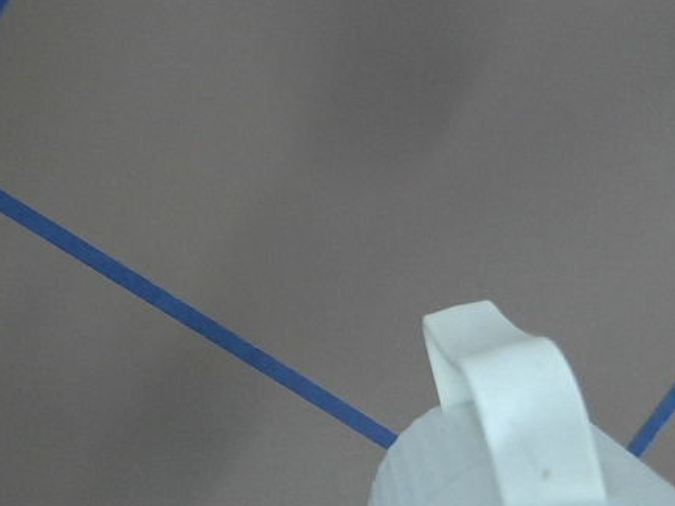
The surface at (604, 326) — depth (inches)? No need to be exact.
Around 15 inches.
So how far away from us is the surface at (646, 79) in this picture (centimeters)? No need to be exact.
Around 36 centimeters.
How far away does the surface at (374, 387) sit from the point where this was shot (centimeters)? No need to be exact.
Around 38 centimeters.
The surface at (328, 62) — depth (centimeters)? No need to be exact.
Around 36 centimeters.
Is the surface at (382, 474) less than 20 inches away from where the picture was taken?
Yep.
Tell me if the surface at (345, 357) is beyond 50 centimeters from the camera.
Nope.
